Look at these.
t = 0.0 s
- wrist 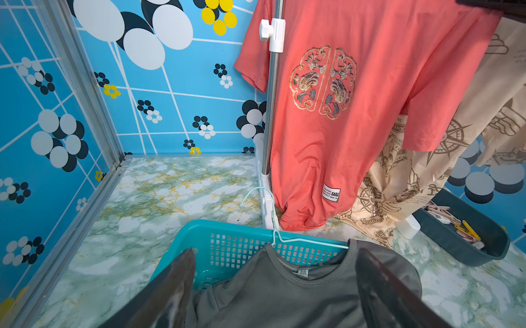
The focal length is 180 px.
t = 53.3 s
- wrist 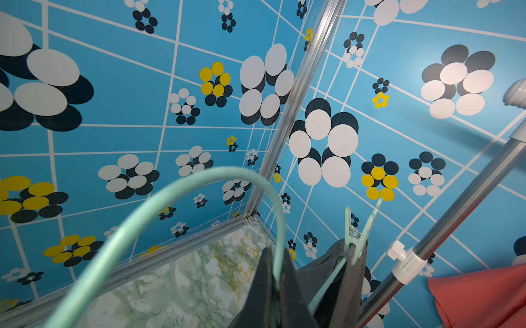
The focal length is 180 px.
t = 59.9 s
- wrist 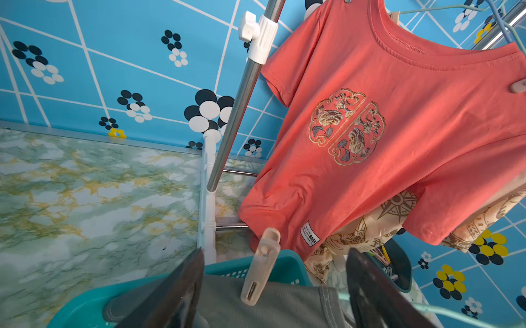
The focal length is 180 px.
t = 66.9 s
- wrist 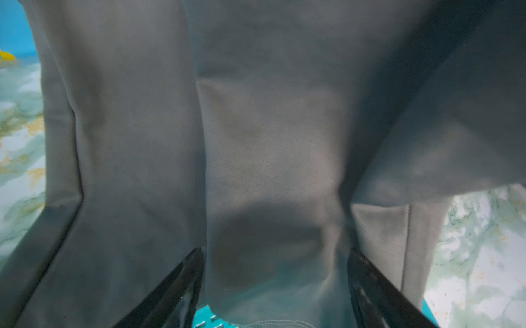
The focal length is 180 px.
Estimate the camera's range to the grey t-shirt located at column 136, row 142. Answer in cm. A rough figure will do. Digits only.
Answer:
13
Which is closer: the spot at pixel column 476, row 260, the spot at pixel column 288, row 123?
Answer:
spot at pixel column 288, row 123
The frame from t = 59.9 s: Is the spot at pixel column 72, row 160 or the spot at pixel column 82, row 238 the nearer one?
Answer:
spot at pixel column 82, row 238
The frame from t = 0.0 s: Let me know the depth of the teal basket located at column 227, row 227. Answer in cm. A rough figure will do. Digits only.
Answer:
34
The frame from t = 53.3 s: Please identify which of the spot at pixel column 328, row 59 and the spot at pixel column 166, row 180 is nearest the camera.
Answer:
spot at pixel column 166, row 180
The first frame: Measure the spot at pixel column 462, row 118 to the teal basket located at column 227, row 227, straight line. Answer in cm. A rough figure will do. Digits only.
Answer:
47
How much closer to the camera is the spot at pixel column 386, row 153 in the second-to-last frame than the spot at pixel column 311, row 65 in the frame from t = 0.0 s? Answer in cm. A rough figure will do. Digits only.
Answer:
11
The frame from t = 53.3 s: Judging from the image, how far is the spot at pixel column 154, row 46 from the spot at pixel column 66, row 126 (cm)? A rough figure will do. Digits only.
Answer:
19
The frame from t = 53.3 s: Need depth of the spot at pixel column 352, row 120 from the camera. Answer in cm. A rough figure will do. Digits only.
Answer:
53
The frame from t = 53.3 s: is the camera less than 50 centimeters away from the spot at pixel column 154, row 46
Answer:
yes
